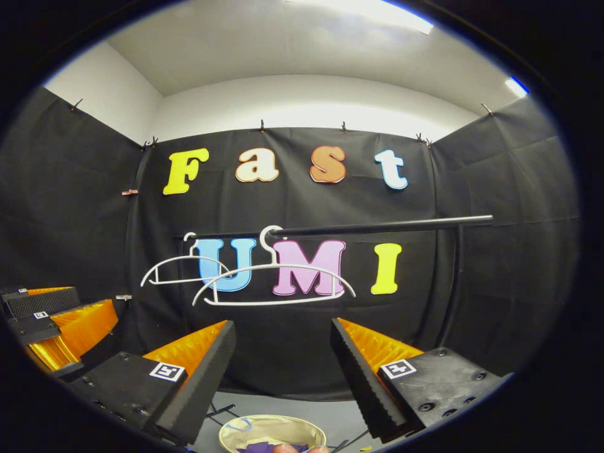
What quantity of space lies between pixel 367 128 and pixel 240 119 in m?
1.066

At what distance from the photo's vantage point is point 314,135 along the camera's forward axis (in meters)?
1.074

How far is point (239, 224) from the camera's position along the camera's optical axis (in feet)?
3.080

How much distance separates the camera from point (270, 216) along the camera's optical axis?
37.73 inches

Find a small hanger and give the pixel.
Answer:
(182, 269)

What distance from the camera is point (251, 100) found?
1.531 m

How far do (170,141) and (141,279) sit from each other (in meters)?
1.001

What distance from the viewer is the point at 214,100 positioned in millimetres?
1488

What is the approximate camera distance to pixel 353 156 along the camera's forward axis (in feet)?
3.486

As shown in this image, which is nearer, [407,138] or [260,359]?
[260,359]

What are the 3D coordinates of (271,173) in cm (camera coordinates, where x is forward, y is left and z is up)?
(100.3, 15.4, 31.0)

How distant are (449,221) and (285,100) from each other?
1.897 meters

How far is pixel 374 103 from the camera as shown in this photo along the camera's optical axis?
1584mm

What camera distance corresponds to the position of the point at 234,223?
938 millimetres

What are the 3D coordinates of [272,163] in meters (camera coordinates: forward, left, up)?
(1.017, 0.150, 0.384)

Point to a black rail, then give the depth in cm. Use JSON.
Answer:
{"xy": [380, 226], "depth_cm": 30.4}

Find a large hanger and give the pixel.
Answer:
(273,284)

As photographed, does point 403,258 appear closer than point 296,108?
Yes

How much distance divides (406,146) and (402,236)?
27.70 inches

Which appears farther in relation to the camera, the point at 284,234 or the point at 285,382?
the point at 285,382
